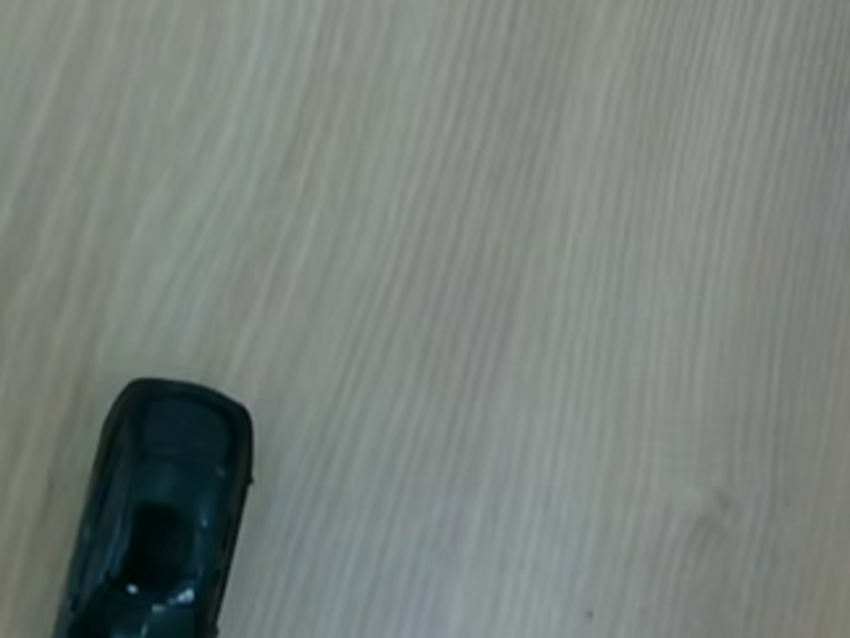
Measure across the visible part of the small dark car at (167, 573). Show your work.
Actual span ~ 2.6 cm
Edges: (76, 551), (224, 587)
Apparent span = sqrt((224 - 76)**2 + (587 - 551)**2) = 152 px
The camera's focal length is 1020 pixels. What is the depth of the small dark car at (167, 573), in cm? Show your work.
Distance = focal length * actual span / apparent span = 1020 * 2.6 / 152 = 17.4 cm
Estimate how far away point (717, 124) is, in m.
0.244
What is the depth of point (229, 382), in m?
0.203
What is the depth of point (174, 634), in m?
0.177
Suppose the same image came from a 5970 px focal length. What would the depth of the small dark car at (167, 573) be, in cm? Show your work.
Distance = focal length * actual span / apparent span = 5970 * 2.6 / 152 = 102.1 cm
